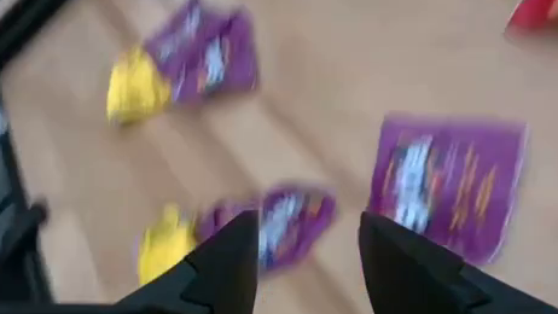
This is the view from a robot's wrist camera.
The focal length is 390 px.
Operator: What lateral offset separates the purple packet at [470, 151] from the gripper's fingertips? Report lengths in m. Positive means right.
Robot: 0.094
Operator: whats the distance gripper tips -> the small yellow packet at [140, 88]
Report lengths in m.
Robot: 0.279
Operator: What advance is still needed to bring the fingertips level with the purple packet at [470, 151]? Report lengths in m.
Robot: 0.099
